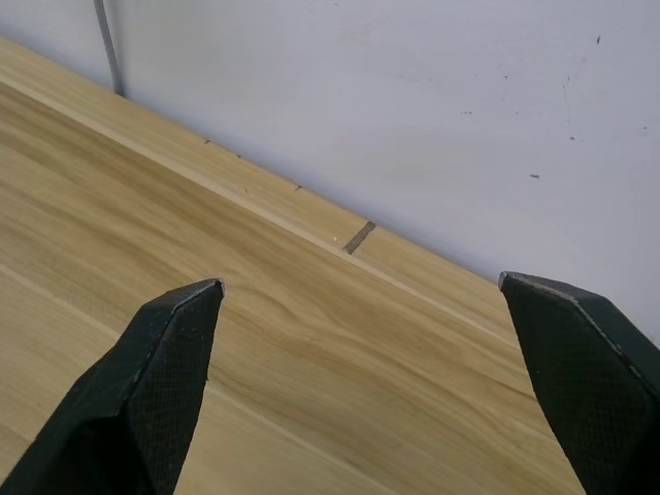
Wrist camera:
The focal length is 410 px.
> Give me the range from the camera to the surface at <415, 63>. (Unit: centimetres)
27.5
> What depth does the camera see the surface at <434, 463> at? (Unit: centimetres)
24.3
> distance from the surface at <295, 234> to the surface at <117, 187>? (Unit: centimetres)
14.3
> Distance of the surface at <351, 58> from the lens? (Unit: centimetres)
29.1
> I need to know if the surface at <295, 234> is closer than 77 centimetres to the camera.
yes
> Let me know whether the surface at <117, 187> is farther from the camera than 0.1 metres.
yes
